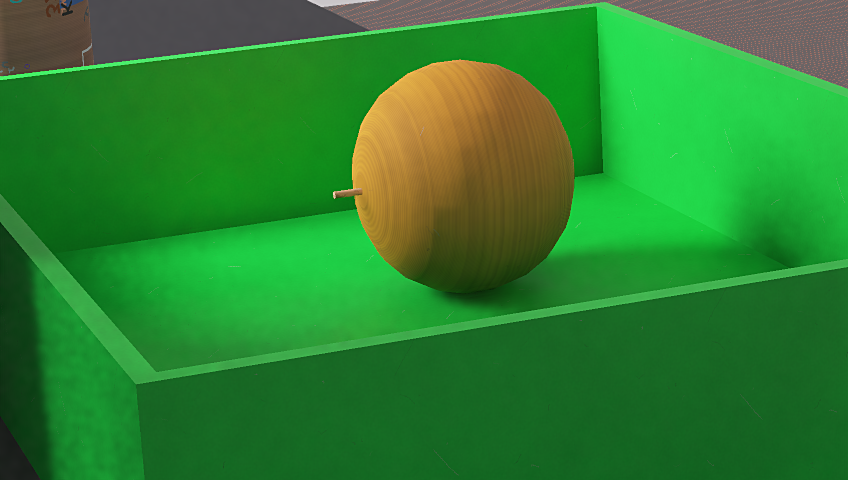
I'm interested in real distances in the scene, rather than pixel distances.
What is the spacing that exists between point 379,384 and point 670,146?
15.78 inches

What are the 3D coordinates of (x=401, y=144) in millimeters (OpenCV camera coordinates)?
(-8, -33, 877)

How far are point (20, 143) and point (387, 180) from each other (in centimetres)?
18.0

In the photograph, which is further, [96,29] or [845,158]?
[96,29]

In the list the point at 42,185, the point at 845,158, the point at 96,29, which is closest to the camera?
the point at 845,158

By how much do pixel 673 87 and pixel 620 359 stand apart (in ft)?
1.18

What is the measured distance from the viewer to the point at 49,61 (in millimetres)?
1060

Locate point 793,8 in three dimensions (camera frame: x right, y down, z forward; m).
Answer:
(0.781, -0.489, 5.334)

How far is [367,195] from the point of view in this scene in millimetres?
892

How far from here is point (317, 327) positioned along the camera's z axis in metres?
0.89

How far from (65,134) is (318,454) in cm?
39.4

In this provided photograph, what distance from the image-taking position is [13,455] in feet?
2.57

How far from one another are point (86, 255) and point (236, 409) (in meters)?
0.39

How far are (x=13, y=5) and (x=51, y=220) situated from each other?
10.4 cm

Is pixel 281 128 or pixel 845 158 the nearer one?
pixel 845 158

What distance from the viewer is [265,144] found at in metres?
1.02

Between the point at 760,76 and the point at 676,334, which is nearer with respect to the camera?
the point at 676,334

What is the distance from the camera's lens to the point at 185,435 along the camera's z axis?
613 mm

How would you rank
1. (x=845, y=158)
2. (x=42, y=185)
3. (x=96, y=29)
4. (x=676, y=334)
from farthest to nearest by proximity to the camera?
(x=96, y=29) > (x=42, y=185) > (x=845, y=158) > (x=676, y=334)

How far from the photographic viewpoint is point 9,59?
105.0 centimetres

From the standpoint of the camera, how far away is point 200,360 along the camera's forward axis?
857 mm

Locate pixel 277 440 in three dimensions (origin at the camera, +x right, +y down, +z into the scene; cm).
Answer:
(-3.6, 4.9, 62.2)

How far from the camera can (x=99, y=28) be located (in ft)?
4.91
